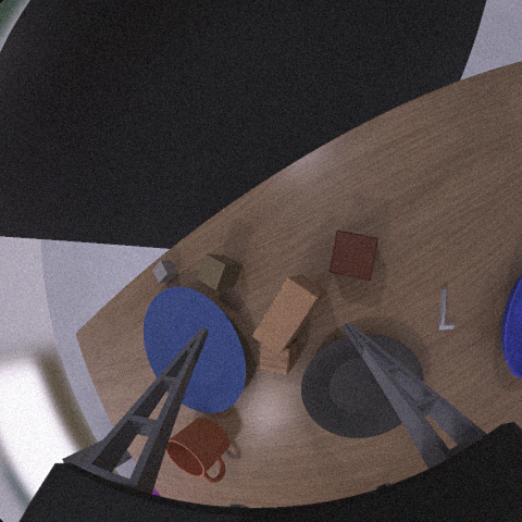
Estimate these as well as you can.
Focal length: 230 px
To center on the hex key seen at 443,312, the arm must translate right.
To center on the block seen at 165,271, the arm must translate left.
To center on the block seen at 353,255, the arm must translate right.
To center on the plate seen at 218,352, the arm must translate left.
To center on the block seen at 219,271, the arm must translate left.
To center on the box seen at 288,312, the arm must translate right.
